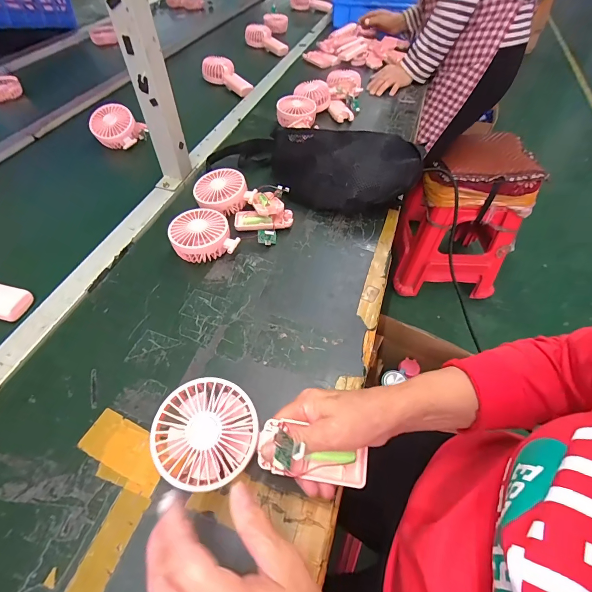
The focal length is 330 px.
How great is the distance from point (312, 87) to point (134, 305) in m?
0.631

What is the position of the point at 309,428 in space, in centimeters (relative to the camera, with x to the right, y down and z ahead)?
(1.1, 11.4, 28.6)

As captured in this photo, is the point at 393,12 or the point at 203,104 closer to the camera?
the point at 203,104

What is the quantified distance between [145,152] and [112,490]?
0.648m

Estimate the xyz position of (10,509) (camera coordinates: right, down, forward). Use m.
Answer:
(-0.269, 0.201, 0.313)

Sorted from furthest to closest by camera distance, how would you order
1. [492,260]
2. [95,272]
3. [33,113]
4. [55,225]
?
[492,260], [33,113], [55,225], [95,272]

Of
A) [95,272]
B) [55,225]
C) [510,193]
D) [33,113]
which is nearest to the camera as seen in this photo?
[95,272]

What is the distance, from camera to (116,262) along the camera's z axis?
19.81 inches

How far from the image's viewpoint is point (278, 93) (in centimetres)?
80.8

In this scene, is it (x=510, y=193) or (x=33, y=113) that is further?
(x=510, y=193)

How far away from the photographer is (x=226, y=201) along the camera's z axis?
1.757ft

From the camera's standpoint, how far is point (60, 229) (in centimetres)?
69.3

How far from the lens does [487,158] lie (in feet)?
3.484

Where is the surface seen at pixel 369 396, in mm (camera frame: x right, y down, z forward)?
(65, 88, 293)

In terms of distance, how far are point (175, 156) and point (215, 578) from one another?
0.587 m

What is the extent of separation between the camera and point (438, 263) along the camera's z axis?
1.211 m

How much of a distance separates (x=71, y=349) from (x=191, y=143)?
0.746 metres

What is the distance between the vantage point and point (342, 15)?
114.3 centimetres

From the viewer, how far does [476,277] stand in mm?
1256

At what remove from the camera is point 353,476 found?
29.1cm

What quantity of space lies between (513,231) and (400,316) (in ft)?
1.598

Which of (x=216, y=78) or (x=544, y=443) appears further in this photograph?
(x=216, y=78)

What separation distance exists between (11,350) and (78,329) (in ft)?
0.240
